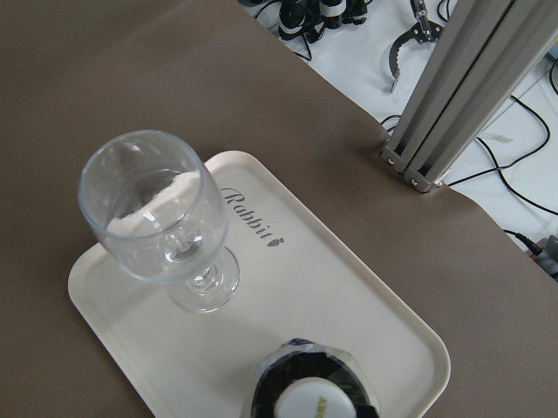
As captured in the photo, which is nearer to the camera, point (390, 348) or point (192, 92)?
point (390, 348)

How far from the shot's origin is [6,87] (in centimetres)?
47.2

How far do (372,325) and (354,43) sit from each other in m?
0.459

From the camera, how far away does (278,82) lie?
482 mm

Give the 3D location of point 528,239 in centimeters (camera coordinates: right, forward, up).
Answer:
(30.5, 49.3, -3.9)

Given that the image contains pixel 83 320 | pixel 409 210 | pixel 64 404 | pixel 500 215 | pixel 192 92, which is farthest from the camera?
pixel 500 215

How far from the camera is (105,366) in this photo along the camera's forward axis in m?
0.352

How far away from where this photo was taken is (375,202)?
42.0 centimetres

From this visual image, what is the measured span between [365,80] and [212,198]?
46.3 cm

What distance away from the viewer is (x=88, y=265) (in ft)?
1.256

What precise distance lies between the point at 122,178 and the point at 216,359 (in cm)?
20.2

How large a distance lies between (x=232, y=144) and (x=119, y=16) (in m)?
0.248

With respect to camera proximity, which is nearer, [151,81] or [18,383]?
[18,383]

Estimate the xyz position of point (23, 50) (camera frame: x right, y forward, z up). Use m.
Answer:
(-0.316, 0.495, 0.194)

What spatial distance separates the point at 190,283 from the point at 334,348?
0.473 ft

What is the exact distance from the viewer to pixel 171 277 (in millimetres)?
241

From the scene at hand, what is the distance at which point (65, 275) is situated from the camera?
15.12 inches

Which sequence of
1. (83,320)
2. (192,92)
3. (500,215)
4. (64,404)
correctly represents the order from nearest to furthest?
(64,404), (83,320), (192,92), (500,215)

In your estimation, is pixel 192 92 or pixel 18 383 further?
pixel 192 92

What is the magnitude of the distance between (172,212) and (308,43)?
497mm

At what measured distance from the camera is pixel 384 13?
66.7cm

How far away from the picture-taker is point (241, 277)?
15.15 inches

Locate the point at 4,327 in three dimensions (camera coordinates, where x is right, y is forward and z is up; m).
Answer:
(-0.249, 0.363, -0.109)
